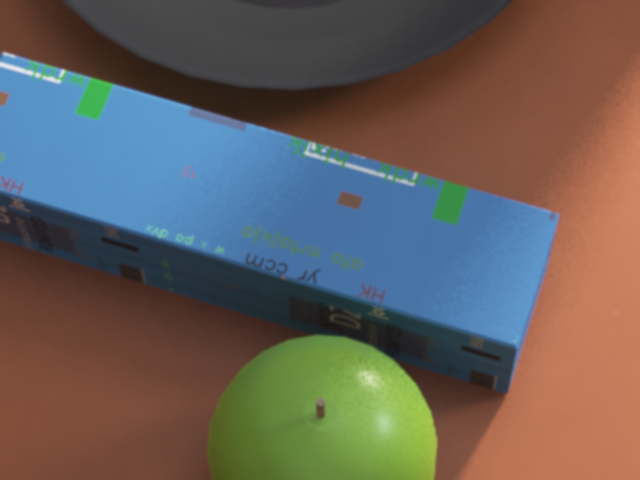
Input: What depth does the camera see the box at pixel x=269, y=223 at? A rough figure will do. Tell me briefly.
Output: Around 61 centimetres.
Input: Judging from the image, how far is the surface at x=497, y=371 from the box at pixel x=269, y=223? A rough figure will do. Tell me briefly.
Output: It comes to 8 centimetres.
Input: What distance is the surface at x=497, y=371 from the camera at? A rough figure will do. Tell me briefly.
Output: Its depth is about 62 centimetres.
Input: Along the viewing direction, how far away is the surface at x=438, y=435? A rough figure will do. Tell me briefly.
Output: Around 63 centimetres.
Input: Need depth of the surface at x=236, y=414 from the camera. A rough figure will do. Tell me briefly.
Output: 57 centimetres.
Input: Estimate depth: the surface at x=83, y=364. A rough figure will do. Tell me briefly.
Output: That's 64 centimetres.
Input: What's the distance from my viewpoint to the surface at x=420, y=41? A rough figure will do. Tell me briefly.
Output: Depth: 66 centimetres.
